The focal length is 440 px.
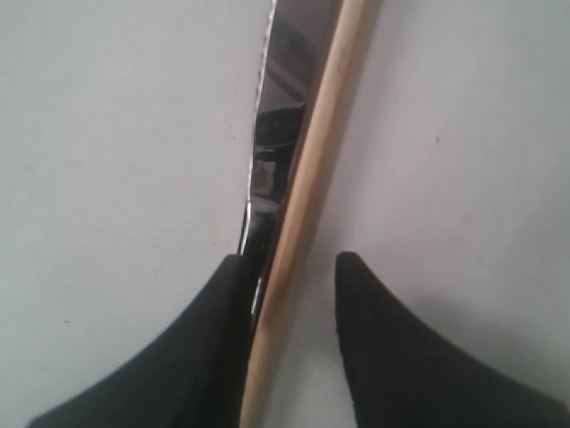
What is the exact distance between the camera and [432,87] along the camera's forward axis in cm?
13.2

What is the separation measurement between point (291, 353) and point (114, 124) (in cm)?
9.0

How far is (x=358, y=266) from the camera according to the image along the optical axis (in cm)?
11.5

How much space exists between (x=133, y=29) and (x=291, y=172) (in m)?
0.06

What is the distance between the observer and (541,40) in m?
0.13

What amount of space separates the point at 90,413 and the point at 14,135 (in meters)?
0.10

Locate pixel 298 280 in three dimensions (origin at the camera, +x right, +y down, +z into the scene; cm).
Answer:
(0.5, 2.6, 13.7)

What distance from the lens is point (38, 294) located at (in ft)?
0.46

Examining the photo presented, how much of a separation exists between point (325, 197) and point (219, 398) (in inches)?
2.66

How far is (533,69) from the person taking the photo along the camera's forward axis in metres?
0.13

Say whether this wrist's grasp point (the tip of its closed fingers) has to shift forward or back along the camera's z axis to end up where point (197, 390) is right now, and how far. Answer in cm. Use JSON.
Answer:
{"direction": "back", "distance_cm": 5.0}

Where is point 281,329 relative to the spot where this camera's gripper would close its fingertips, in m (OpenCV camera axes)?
(0.000, 0.010, 0.018)

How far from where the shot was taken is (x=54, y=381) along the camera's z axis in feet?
0.47

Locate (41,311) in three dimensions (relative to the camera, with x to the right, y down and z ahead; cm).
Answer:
(-7.8, 3.7, 14.2)

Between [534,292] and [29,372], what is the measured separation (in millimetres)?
162

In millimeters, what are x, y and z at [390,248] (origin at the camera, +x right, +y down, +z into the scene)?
(33, 16, 136)

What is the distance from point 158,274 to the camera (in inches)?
5.46

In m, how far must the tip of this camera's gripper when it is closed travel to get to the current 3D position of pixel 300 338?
0.02

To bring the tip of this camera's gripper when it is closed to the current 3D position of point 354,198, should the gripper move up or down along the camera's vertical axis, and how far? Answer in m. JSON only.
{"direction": "up", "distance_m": 0.031}

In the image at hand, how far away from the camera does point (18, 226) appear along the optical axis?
0.458ft

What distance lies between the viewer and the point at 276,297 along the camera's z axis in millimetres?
135
